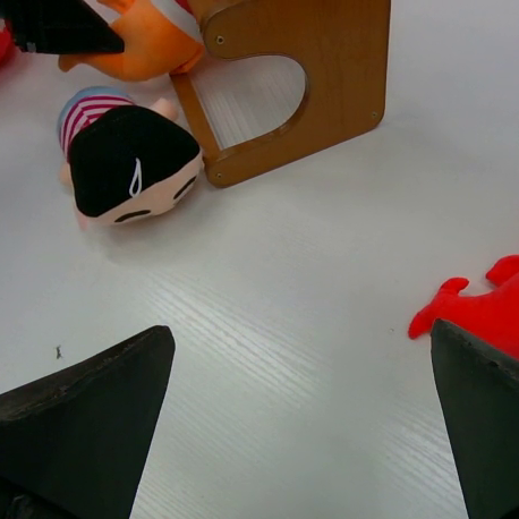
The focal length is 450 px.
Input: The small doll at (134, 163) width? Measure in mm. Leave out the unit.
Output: 111
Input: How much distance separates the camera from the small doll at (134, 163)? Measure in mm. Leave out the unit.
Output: 368
